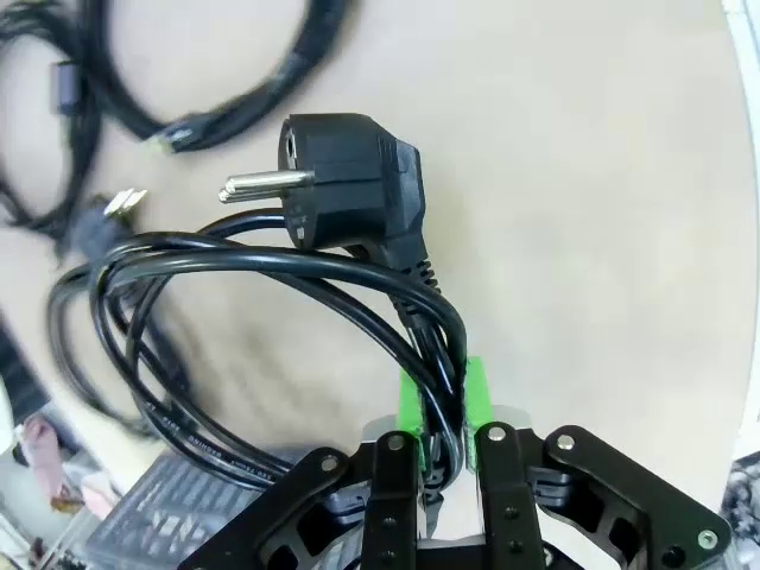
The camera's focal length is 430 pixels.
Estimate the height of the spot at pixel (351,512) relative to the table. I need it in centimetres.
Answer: ~13.9 centimeters.
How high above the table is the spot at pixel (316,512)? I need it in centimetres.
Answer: ~14.5 centimeters.
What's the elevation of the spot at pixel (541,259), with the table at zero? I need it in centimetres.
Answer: ~0.0 centimeters.
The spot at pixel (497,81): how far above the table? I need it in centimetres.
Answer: ~0.0 centimeters.
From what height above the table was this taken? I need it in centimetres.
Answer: ~20.1 centimeters.
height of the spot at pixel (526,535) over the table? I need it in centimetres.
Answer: ~15.5 centimeters.
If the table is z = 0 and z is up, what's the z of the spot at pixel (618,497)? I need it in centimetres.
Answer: ~14.2 centimeters.
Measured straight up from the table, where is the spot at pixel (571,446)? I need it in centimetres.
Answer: ~12.3 centimeters.
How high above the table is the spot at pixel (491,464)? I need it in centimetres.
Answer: ~13.2 centimeters.
